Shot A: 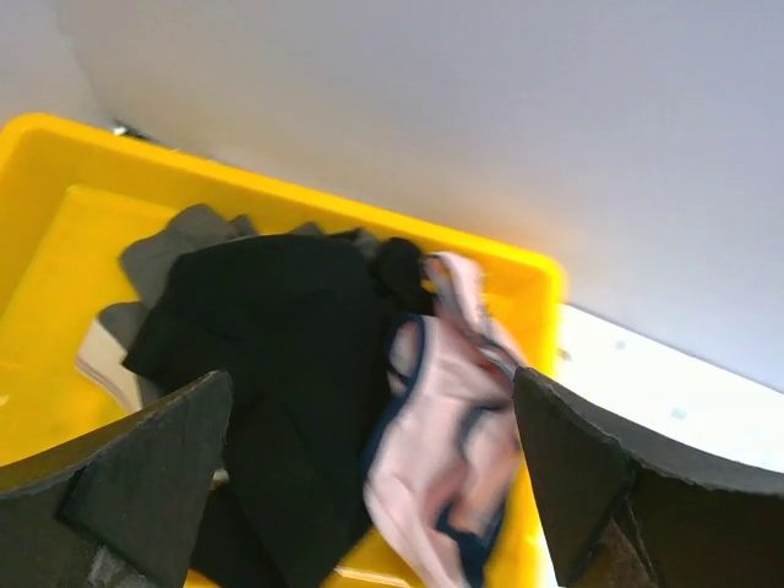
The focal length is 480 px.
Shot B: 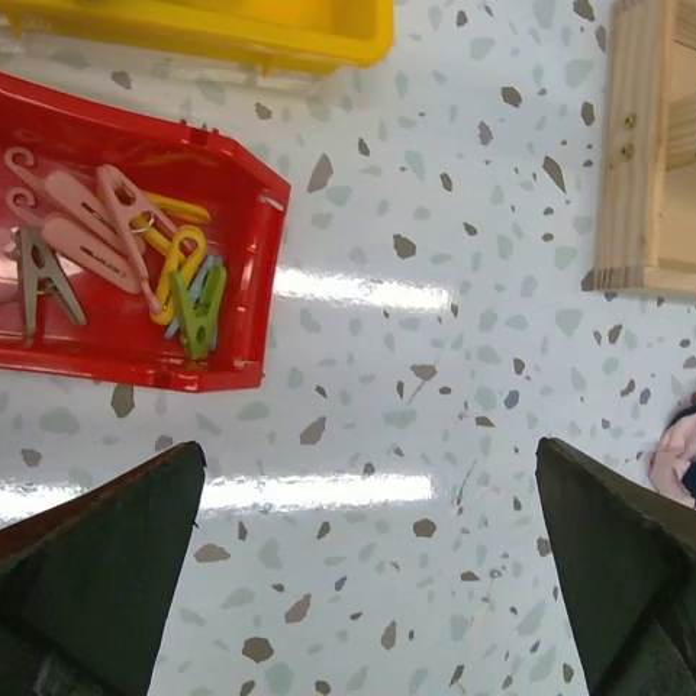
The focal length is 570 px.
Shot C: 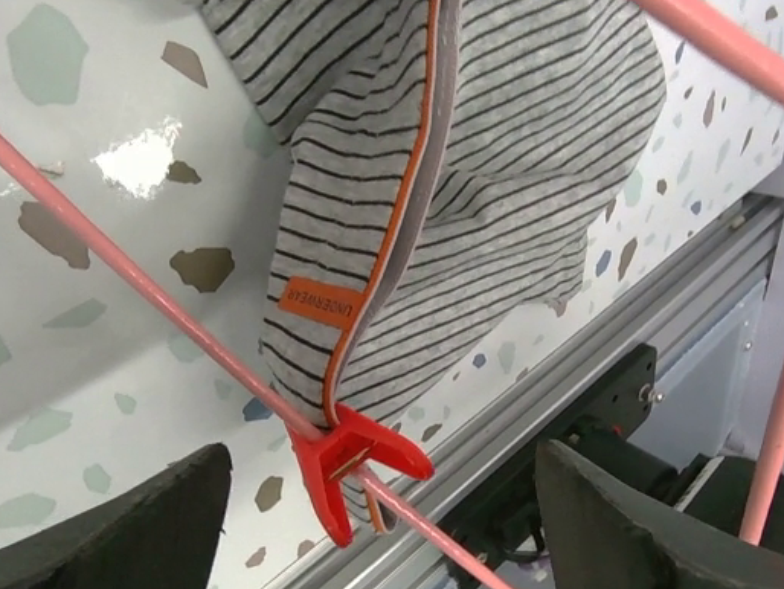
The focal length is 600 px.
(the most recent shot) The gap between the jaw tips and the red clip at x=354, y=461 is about 2.0 centimeters.
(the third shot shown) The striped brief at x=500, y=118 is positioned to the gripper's right.
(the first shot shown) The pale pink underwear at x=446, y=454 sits 15.6 centimeters from the gripper's fingertips.
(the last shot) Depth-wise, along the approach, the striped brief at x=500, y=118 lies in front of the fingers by 12.5 centimeters.
